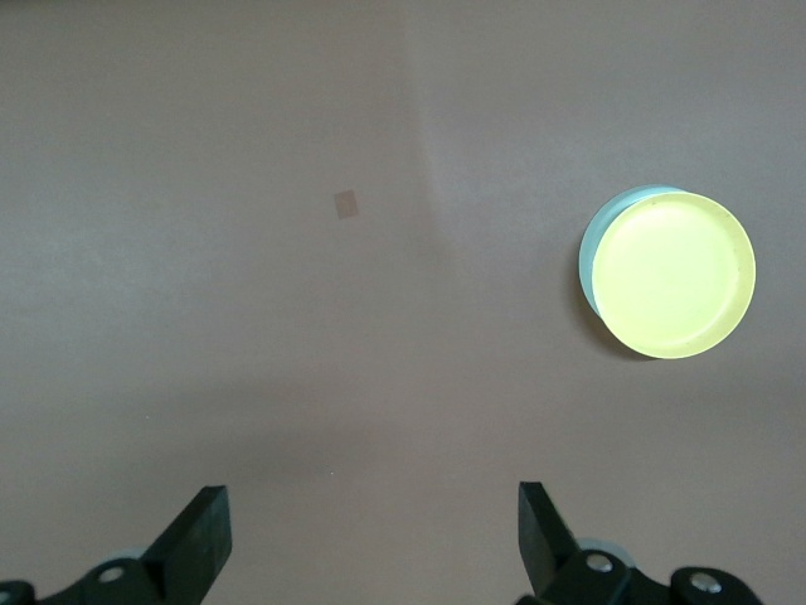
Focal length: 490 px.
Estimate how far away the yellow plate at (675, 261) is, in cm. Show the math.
Physical size: about 18.7 cm
Opposite edges: (673, 192), (673, 357)
Size in the image = 357 - 192 = 165 px
Distance from the camera = focal length * physical size / size in the image = 490 * 18.7 / 165 = 55.5 cm
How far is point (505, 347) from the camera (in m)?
0.574
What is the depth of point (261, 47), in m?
0.548
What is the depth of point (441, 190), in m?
0.561
